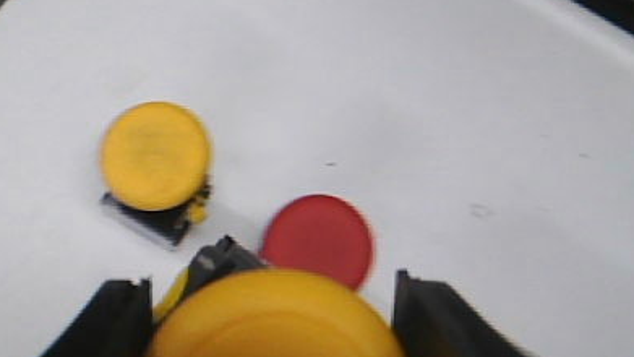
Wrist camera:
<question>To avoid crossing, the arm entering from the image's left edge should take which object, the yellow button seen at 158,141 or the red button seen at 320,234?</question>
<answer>the yellow button</answer>
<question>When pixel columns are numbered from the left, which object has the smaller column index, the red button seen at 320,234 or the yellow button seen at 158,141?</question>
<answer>the yellow button</answer>
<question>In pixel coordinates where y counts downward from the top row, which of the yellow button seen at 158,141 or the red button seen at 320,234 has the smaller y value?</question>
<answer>the yellow button</answer>
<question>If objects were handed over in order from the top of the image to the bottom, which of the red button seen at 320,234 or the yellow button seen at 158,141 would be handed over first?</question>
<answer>the yellow button</answer>
